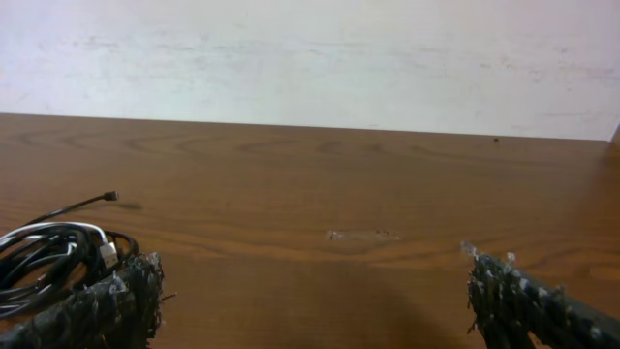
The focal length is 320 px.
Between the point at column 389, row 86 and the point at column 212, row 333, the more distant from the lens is the point at column 389, row 86.
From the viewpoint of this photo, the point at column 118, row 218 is 373 millimeters away.
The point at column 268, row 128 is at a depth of 610 millimeters.
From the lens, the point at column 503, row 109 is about 582 millimeters away.
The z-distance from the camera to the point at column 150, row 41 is 554 millimeters.
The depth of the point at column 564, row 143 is 594 millimeters.
